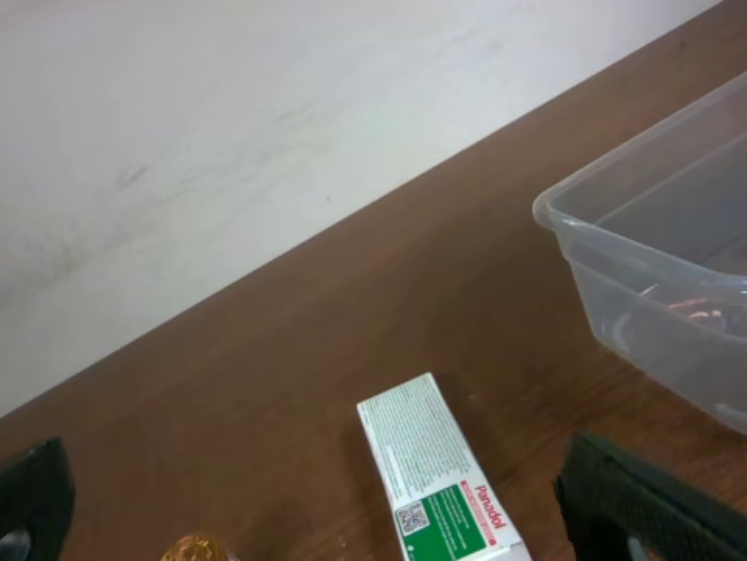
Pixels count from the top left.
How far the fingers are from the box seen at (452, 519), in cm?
16.5
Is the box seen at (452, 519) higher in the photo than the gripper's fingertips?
no
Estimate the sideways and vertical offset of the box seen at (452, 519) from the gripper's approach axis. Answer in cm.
right: 6.0, then down: 12.6
